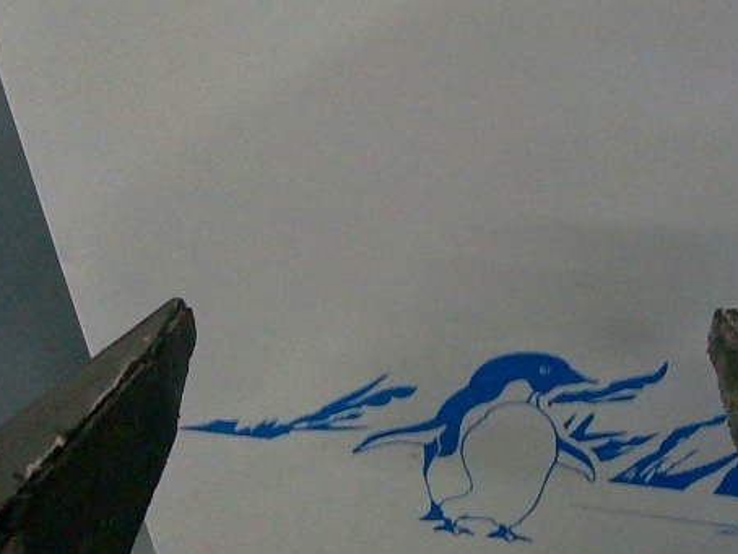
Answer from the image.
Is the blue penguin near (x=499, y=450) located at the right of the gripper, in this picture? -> Yes.
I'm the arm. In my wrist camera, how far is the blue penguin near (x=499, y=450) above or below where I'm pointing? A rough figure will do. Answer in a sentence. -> Looking through the wrist camera, the vertical separation between the gripper's forward line and the blue penguin near (x=499, y=450) is 16cm down.
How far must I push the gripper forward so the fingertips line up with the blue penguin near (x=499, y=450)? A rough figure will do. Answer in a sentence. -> Along where the gripper points, the separation between its tips and the blue penguin near (x=499, y=450) is 10cm.
